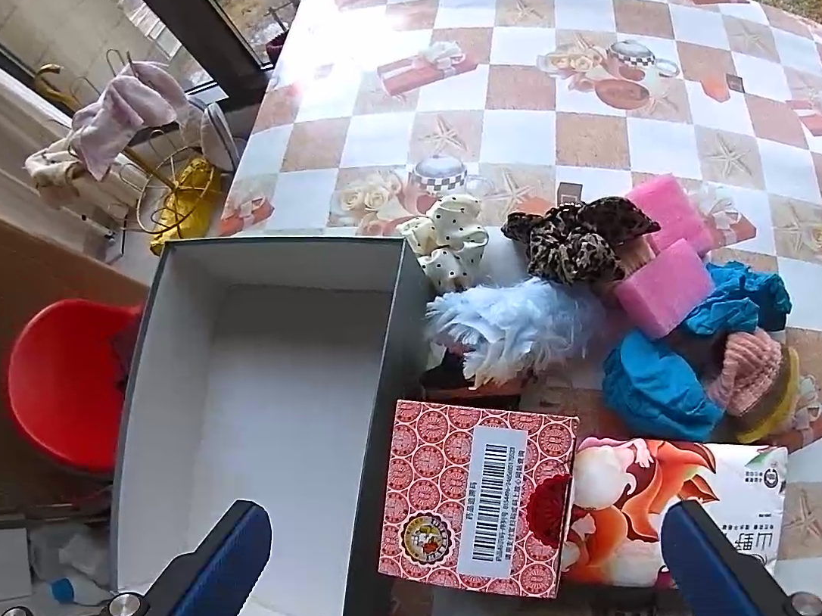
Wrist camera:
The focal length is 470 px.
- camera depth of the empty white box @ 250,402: 36 cm
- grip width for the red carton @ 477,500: 7 cm
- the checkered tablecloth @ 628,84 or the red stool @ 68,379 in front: the checkered tablecloth
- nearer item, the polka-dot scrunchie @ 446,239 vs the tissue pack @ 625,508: the tissue pack
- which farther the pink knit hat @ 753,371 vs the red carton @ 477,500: the pink knit hat
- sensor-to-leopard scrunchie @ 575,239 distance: 27 cm
